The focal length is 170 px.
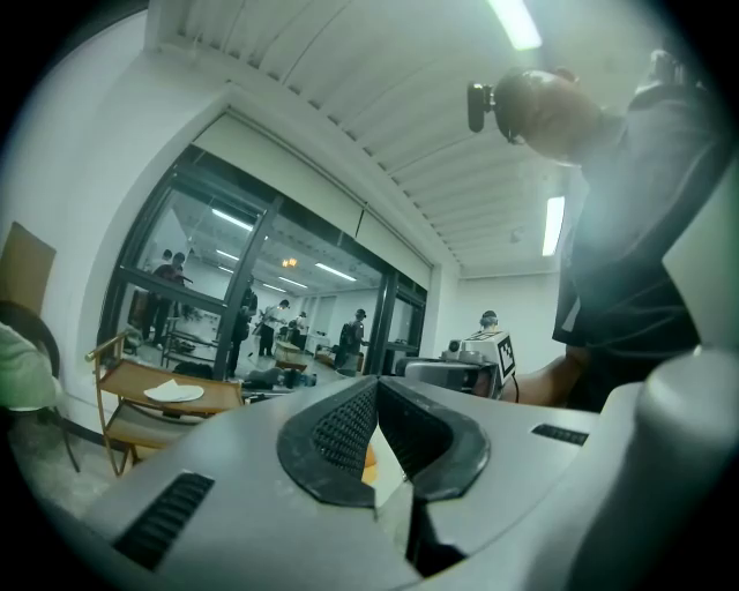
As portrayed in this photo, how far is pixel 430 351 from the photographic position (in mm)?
2622

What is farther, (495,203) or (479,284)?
(479,284)

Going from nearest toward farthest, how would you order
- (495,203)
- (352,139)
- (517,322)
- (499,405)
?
1. (499,405)
2. (352,139)
3. (495,203)
4. (517,322)

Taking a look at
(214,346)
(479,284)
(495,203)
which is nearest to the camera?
(214,346)

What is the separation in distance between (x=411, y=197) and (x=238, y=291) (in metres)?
2.165

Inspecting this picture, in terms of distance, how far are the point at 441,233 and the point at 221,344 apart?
304.6 cm

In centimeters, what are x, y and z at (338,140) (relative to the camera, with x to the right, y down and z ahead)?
(-32.9, -150.0, 136.7)

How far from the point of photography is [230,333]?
1014 millimetres

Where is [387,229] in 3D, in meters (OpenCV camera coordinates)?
(0.197, -0.850, 2.227)

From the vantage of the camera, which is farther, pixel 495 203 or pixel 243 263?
pixel 495 203

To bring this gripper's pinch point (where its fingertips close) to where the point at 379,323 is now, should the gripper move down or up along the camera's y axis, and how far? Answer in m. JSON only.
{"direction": "down", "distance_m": 0.355}

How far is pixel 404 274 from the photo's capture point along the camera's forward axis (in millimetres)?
2458

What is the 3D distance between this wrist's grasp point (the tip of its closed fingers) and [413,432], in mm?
43

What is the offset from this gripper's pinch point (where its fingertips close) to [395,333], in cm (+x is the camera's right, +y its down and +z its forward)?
(34.5, 56.4, 252.1)

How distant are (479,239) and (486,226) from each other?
33.1 cm

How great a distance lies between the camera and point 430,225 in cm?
248.1

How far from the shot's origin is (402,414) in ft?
0.269

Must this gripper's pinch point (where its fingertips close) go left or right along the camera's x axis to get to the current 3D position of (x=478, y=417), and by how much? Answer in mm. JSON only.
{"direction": "right", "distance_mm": 36}

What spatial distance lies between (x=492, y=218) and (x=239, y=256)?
9.599ft

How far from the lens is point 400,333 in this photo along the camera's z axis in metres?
2.710

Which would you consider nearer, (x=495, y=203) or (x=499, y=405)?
(x=499, y=405)

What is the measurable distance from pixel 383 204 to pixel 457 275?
2.400 metres

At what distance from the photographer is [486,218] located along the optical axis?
2066 mm

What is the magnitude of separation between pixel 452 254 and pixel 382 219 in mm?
1733

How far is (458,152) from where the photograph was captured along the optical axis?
1.337 m

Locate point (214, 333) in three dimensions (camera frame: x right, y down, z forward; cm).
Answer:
(-119.5, 30.3, 103.2)

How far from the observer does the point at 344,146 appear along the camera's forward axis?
142.1cm
